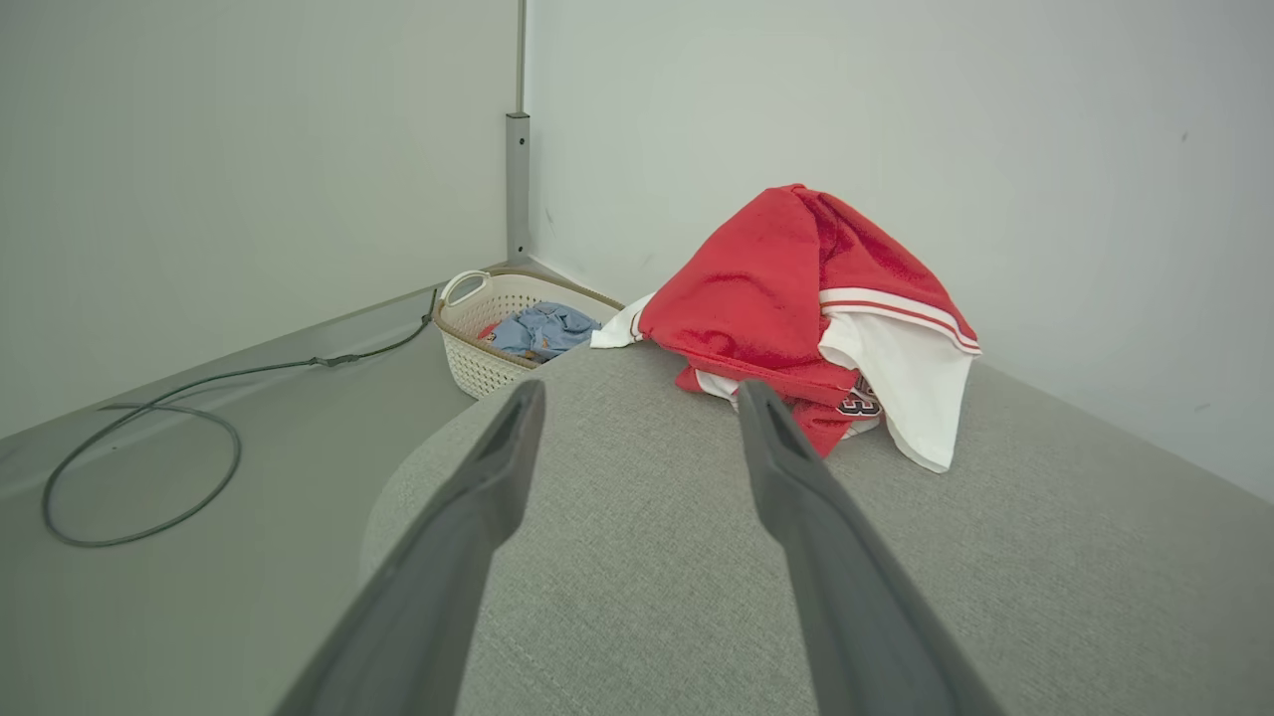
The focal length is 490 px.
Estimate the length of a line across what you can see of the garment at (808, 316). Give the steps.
Actual span ≈ 20.9 cm
Edges: (690, 260), (962, 389)
Apparent span = √((962 − 690)² + (389 − 260)²) = 301 px
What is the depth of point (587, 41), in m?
0.78
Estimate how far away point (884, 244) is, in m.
0.34
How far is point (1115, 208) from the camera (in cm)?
48.3
